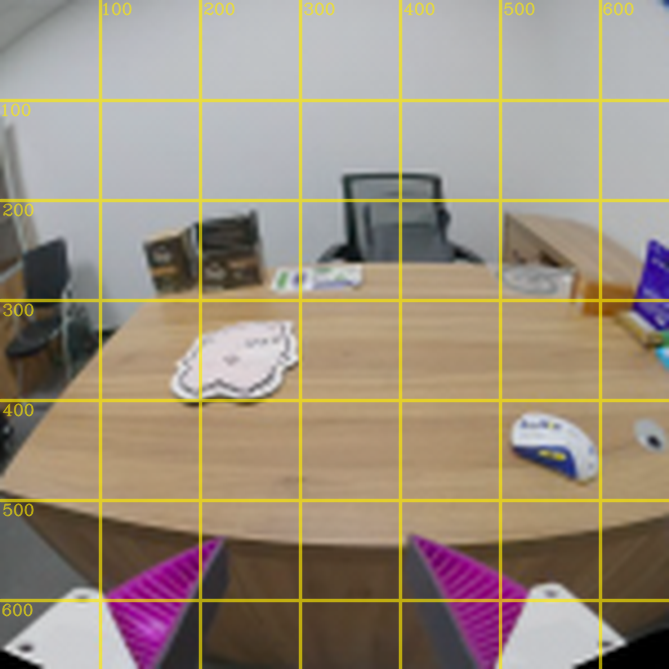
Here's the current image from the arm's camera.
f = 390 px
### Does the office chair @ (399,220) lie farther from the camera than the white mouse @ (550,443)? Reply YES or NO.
YES

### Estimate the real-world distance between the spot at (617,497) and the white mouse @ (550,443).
112 millimetres

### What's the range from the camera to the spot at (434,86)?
1523 millimetres

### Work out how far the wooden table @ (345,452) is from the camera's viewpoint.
424 millimetres

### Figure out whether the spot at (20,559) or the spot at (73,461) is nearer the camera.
The spot at (73,461)

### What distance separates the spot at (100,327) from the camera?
2309 millimetres

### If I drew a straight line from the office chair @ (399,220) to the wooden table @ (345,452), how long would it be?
1204 millimetres

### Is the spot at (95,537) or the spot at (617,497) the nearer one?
The spot at (617,497)

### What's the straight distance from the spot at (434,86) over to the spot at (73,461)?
1938 millimetres

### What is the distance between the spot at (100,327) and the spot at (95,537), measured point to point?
2339 millimetres

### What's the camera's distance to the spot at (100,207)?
1908 millimetres

